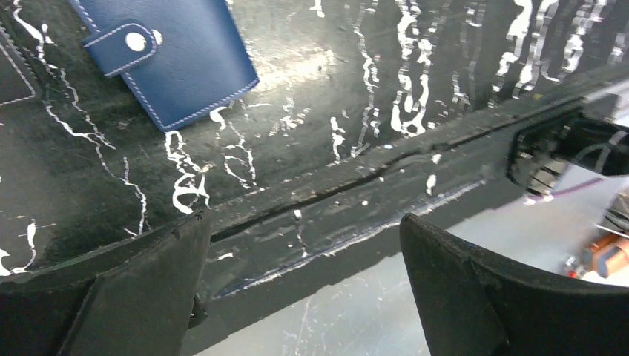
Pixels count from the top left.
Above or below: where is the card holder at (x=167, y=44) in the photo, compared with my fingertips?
above
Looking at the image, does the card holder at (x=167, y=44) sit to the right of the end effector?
no
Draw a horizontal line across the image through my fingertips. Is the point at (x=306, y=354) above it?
no
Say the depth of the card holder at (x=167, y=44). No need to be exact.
about 182 millimeters
